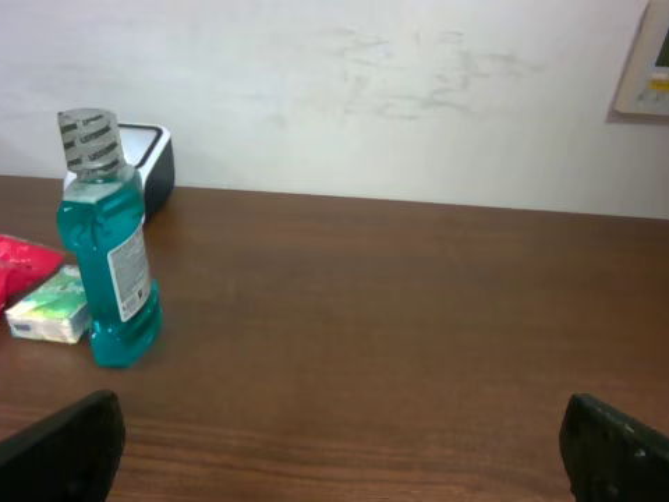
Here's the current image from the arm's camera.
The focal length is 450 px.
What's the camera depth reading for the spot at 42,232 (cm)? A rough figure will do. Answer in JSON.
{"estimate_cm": 50}
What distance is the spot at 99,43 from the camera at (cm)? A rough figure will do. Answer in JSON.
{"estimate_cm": 55}
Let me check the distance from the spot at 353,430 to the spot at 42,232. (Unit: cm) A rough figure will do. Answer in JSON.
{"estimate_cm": 42}
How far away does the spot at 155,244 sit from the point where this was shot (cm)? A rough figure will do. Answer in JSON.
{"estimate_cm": 49}
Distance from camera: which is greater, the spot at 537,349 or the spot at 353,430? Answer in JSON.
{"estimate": "spot at 537,349"}
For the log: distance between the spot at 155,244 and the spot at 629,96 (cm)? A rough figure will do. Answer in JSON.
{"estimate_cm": 59}
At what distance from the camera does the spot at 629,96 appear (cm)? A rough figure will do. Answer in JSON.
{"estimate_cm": 55}
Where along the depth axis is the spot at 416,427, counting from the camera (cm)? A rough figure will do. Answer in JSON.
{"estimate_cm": 30}
